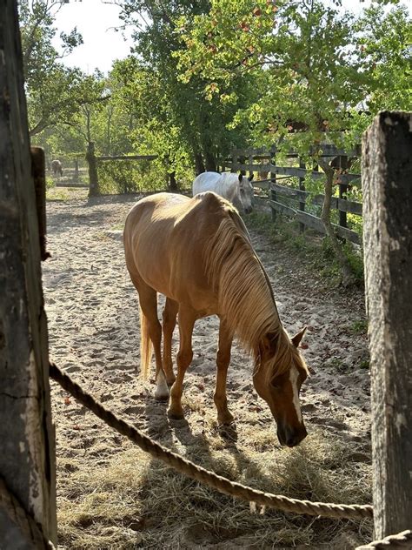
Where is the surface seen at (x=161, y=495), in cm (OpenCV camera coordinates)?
(-24, 119, 267)

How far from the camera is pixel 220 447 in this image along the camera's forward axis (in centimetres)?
323

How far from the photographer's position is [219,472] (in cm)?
291

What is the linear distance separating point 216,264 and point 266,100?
3480mm

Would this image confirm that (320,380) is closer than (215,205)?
No

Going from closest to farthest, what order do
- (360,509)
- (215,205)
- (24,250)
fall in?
1. (24,250)
2. (360,509)
3. (215,205)

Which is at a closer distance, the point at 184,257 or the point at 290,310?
the point at 184,257

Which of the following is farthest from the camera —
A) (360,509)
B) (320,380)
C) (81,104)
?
(81,104)

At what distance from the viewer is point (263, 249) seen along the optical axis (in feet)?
30.1

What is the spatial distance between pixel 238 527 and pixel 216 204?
197 centimetres

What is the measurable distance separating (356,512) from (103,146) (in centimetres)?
3756

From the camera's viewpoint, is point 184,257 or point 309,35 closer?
point 184,257

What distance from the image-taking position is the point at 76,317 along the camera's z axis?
5828 millimetres

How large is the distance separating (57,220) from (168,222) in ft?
34.7

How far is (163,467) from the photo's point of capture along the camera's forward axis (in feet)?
9.73

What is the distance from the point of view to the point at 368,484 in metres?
2.73

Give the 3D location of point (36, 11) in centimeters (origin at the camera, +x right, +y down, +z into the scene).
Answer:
(-625, -966, 1811)

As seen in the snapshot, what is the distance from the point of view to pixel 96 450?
10.6 ft

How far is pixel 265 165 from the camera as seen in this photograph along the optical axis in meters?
12.0

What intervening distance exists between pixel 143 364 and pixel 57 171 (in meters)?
36.7

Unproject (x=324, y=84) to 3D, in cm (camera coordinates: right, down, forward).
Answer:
(134, -214, 556)

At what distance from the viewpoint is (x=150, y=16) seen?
51.9 ft

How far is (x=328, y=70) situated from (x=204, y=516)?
4871 mm
